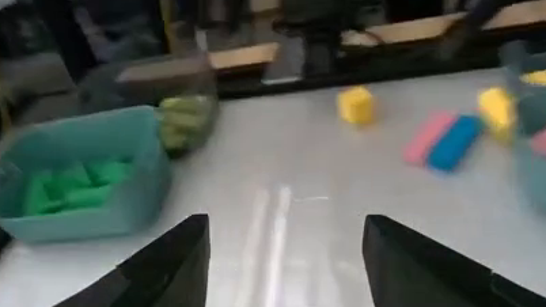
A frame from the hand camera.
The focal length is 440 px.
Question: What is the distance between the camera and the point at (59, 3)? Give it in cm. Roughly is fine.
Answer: 193

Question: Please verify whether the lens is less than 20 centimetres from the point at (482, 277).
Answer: Yes.

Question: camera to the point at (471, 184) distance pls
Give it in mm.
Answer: 440

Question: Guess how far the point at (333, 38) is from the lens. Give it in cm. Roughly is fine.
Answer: 61

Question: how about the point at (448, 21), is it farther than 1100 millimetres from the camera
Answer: No.

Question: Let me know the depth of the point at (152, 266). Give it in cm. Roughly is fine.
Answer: 7

